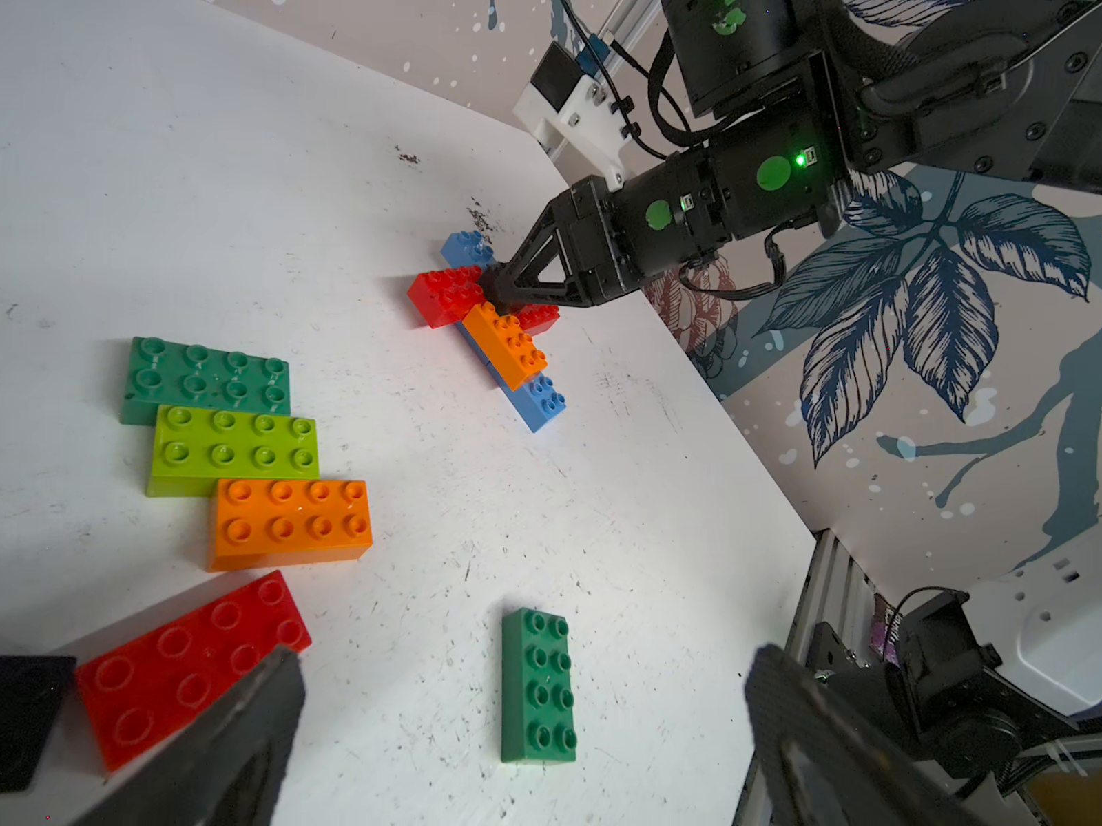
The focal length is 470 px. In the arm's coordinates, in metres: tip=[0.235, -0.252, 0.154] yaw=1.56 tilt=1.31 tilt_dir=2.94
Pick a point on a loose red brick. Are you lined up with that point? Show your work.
Loose red brick: pixel (191, 666)
Where the gripper would land if lowered vertically: (302, 771)
Error right in the image ≈ -0.051 m
Error up in the image ≈ 0.020 m
Image right, in the arm's axes = (cos(yaw), sin(yaw)) = (cos(1.56), sin(1.56)) = (0.011, 1.000)
Image up, in the arm's axes = (-sin(yaw), cos(yaw)) = (-1.000, 0.011)
Move = error right * image right + error up * image up = -0.051 * (0.011, 1.000) + 0.020 * (-1.000, 0.011) = (-0.021, -0.051) m
New position = tip + move = (0.235, -0.252) + (-0.021, -0.051) = (0.214, -0.303) m
Distance to move = sqrt((-0.021)^2 + (-0.051)^2) = 0.055 m
Lined up (within 0.02 m)? 0.055 >= 0.02, so no
